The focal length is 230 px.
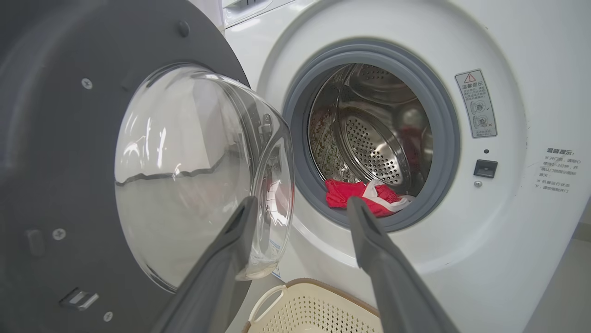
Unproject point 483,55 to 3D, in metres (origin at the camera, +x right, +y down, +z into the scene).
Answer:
(0.205, -0.138, 0.238)

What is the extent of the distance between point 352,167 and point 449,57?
55.6cm

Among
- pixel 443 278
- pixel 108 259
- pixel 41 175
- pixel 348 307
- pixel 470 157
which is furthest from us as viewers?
pixel 348 307

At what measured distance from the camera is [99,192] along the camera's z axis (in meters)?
0.162

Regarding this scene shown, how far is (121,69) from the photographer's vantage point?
17.9 cm

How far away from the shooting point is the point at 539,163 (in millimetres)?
227

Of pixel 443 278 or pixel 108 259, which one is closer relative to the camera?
pixel 108 259

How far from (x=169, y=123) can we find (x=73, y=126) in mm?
74

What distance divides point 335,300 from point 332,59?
0.493m

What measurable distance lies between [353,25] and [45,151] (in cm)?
36.6

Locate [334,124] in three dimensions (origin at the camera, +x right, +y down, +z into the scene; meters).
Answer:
(0.139, -0.203, 0.788)

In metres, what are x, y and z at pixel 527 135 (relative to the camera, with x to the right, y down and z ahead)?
(0.242, -0.049, 0.226)

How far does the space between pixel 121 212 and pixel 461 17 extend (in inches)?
15.06

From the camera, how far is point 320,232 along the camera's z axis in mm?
520

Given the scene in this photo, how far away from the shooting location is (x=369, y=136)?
2.436ft

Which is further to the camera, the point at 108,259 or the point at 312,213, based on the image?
the point at 312,213

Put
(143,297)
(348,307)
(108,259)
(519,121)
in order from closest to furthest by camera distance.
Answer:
(108,259)
(143,297)
(519,121)
(348,307)

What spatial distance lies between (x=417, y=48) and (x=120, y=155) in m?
0.342

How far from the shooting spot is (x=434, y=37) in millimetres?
264

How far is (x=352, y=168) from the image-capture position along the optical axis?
31.76 inches

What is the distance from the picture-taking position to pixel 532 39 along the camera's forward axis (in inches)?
7.86

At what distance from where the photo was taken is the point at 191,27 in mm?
263
